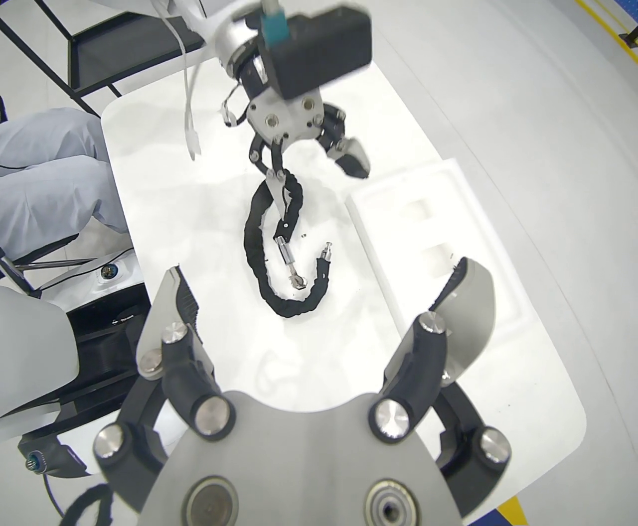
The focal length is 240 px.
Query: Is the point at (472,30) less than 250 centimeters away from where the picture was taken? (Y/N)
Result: Y
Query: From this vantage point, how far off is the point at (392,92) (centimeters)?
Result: 50 centimeters
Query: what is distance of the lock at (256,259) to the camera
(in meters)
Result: 0.41 meters
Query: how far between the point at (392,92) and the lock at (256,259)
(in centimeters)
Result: 46 centimeters
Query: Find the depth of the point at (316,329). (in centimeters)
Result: 40 centimeters
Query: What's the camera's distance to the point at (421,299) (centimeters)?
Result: 39 centimeters
